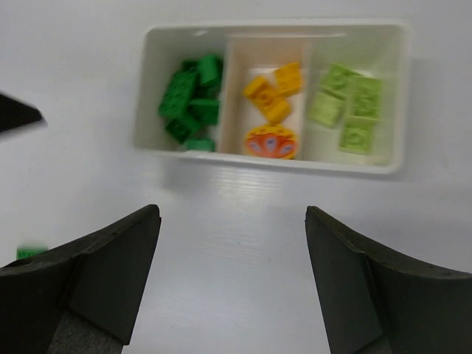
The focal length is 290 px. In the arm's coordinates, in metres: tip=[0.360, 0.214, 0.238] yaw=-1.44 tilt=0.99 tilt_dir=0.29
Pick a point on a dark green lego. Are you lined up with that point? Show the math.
Dark green lego: at (203, 108)
Going straight down, the gripper lands at: (280, 206)
Offset right in the picture ≈ -0.087 m
Offset up in the picture ≈ 0.119 m
Picture right, in the arm's axes = (cos(yaw), sin(yaw)) = (cos(-1.44), sin(-1.44)) = (0.130, -0.991)
Picture up, in the arm's axes = (-sin(yaw), cos(yaw)) = (0.991, 0.130)
Move = offset right * picture right + offset up * picture up = -0.087 * (0.130, -0.991) + 0.119 * (0.991, 0.130) = (0.107, 0.102) m
Goal = tip + move = (0.360, 0.214) + (0.107, 0.102) = (0.467, 0.316) m
Distance to move = sqrt(0.107^2 + 0.102^2) = 0.148 m
Lined up (within 0.02 m)? 0.148 >= 0.02, so no
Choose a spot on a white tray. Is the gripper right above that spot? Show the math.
White tray: at (372, 47)
Going straight down, the gripper lands at: (280, 206)
Offset right in the picture ≈ 0.105 m
Offset up in the picture ≈ 0.166 m
Picture right, in the arm's axes = (cos(yaw), sin(yaw)) = (cos(-1.44), sin(-1.44)) = (0.130, -0.991)
Picture up, in the arm's axes = (-sin(yaw), cos(yaw)) = (0.991, 0.130)
Move = offset right * picture right + offset up * picture up = 0.105 * (0.130, -0.991) + 0.166 * (0.991, 0.130) = (0.178, -0.082) m
Goal = tip + move = (0.360, 0.214) + (0.178, -0.082) = (0.538, 0.132) m
Distance to move = sqrt(0.178^2 + (-0.082)^2) = 0.196 m
Lined up (within 0.02 m)? 0.196 >= 0.02, so no
